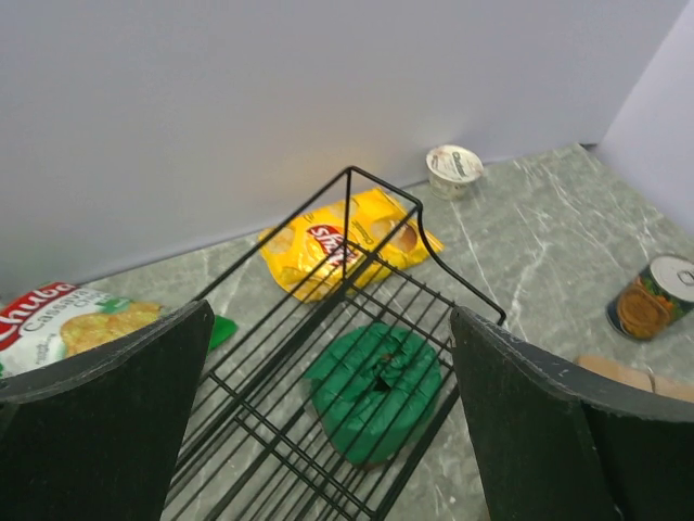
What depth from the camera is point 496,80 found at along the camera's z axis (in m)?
0.657

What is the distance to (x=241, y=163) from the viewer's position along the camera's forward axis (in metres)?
0.581

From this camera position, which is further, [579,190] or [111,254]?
[579,190]

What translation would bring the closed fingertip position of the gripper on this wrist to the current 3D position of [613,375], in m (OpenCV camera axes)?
(0.211, 0.068, 0.174)

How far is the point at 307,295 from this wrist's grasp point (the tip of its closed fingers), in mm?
433

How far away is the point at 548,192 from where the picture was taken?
766 millimetres

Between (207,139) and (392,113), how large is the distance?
0.268 m

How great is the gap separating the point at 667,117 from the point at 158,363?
0.922 meters

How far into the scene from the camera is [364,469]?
45.2cm

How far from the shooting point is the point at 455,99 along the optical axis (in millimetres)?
656

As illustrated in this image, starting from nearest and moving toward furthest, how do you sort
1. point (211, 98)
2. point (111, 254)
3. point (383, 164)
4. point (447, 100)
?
1. point (211, 98)
2. point (111, 254)
3. point (447, 100)
4. point (383, 164)

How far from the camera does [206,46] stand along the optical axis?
17.47 inches

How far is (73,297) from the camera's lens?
1.650 ft

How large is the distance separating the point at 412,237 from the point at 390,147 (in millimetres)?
151

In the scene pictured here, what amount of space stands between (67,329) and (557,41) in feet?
2.515

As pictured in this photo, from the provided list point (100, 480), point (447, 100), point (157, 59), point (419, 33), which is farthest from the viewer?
point (447, 100)

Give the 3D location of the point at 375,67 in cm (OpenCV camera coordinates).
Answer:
(4.0, -25.7, 55.5)

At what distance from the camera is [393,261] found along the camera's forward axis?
2.054ft

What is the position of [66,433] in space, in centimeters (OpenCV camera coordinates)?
(-4.9, 3.0, 7.3)

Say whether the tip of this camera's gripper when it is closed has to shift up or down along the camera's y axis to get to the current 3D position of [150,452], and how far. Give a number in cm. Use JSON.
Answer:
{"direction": "down", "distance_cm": 2.9}

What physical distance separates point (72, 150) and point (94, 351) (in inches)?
18.20

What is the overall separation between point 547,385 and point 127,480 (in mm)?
91

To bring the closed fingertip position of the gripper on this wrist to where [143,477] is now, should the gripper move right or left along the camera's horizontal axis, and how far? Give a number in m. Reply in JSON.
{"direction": "left", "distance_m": 0.043}

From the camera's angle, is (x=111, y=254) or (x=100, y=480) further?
(x=111, y=254)

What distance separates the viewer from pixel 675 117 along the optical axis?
28.59 inches

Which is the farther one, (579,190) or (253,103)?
(579,190)

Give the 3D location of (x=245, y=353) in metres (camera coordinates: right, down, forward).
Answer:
(-0.131, 0.118, 0.555)
